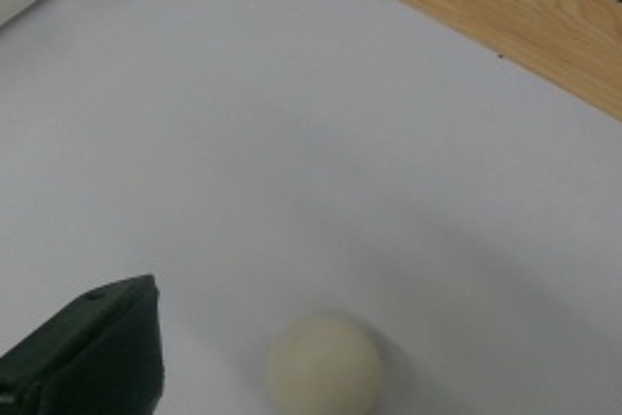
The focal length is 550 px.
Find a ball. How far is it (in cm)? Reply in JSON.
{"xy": [325, 373], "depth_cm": 17.7}
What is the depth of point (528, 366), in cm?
21.3
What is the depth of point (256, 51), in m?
0.28
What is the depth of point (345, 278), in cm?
22.9
